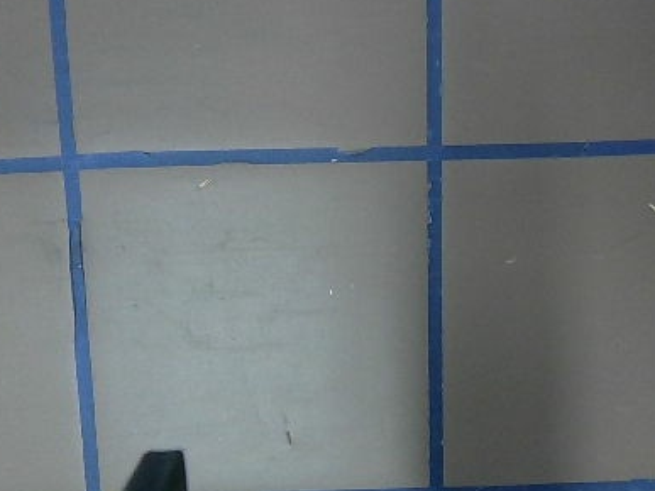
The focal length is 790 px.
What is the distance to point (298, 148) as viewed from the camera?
52.8 cm

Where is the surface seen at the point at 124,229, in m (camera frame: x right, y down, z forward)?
(-0.136, -0.011, 0.538)

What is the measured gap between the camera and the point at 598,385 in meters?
0.542

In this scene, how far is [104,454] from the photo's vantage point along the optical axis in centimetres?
55.9

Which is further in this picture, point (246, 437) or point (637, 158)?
point (246, 437)

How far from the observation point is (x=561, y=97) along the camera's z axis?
1.699 ft

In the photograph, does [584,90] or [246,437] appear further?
[246,437]

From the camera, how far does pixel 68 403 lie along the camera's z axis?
55.5 cm

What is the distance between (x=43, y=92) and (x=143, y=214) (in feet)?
0.330

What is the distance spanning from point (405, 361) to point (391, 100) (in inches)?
6.97

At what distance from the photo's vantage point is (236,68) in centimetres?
52.2

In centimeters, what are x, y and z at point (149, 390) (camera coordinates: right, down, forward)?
(-12.3, 10.0, 55.2)

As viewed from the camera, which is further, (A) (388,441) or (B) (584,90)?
(A) (388,441)

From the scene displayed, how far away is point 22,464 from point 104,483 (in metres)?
0.058

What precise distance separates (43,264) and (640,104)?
1.355 feet

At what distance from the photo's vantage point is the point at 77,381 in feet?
1.814

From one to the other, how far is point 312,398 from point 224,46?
24.4 centimetres

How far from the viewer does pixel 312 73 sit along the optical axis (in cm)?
52.1

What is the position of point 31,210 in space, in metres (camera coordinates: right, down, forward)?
(-0.197, -0.023, 0.538)

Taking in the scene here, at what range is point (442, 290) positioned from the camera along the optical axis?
1.760 feet

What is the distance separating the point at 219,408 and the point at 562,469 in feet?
0.808
